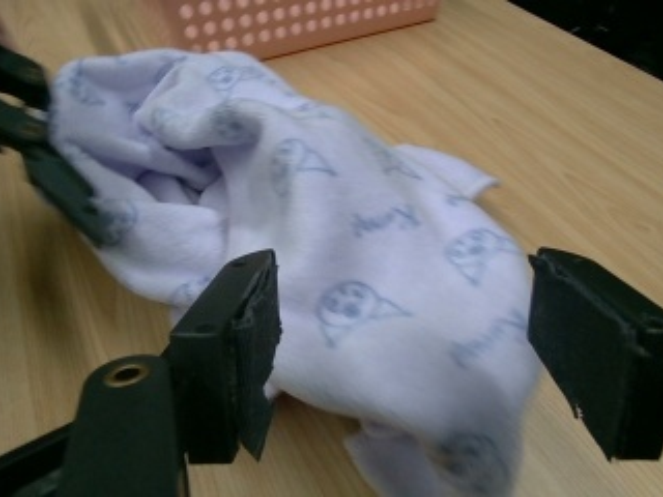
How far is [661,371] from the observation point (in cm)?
6.2

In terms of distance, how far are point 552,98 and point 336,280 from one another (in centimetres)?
33.1

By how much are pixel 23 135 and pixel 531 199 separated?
0.879 ft

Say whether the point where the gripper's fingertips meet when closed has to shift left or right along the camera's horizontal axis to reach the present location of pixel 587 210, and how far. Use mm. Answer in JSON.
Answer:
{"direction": "right", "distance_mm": 148}

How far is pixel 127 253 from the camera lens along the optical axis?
0.570ft

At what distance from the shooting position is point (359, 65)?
0.402 meters

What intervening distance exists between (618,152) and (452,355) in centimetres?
29.3

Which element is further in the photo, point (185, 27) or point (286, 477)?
point (185, 27)

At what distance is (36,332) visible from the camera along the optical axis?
9.01 inches

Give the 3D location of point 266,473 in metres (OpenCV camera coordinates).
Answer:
(-0.026, 0.092, 0.185)

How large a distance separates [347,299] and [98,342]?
156mm

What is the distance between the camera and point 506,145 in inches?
12.70

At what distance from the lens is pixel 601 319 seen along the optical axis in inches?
2.71

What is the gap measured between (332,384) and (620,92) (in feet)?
1.316

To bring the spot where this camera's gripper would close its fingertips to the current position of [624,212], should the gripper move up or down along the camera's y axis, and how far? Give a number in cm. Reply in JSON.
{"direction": "up", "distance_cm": 3.2}

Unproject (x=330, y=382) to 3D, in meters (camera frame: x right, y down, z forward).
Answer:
(0.000, 0.034, 0.113)

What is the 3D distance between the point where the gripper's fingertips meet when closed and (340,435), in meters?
0.111

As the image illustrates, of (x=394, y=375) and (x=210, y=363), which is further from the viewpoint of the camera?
(x=394, y=375)

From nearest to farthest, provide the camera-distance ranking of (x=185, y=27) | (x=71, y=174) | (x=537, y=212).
1. (x=71, y=174)
2. (x=537, y=212)
3. (x=185, y=27)

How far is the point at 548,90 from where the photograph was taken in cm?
37.5

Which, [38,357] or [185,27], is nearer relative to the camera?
[38,357]

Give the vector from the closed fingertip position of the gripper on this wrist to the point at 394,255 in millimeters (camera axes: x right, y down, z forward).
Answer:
(2, -6, 24)

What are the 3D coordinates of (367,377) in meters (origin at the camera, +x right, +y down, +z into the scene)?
(0.009, 0.031, 0.109)

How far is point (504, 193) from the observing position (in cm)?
28.9

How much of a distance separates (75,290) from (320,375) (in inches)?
7.23

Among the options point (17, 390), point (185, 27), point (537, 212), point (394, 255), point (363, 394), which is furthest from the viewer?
point (185, 27)

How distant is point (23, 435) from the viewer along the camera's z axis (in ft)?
0.646
